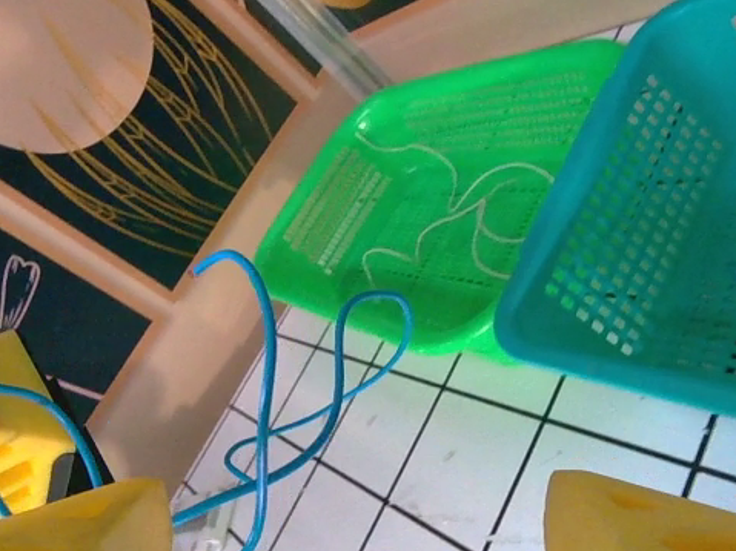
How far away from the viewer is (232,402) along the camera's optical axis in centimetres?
71.0

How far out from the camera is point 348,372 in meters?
0.592

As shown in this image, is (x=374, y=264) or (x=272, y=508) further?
(x=374, y=264)

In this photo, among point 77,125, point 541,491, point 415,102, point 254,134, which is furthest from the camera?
point 254,134

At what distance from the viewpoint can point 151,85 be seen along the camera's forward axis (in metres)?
0.714

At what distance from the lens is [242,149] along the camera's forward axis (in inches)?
30.99

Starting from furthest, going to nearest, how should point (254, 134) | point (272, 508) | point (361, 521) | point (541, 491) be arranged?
point (254, 134), point (272, 508), point (361, 521), point (541, 491)

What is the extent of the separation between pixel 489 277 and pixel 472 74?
0.184m

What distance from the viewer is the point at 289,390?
644mm

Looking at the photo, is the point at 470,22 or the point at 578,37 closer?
the point at 578,37

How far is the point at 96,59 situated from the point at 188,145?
139 millimetres

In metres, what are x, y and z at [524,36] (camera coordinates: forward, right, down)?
(0.679, 0.172, -0.265)

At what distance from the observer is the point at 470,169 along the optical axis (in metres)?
0.626

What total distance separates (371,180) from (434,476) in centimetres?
36.9

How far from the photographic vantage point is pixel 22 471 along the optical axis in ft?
0.420

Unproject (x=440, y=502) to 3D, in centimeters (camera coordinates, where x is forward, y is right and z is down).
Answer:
(43.2, 5.1, 16.2)

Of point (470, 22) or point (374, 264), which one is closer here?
point (374, 264)

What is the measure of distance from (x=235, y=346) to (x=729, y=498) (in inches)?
23.77

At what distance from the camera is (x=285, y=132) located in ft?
2.689

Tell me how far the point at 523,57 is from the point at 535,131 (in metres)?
0.069

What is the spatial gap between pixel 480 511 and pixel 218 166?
0.540 m

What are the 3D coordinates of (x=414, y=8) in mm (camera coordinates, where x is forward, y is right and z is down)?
(725, 54, -317)

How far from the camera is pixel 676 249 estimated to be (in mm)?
398
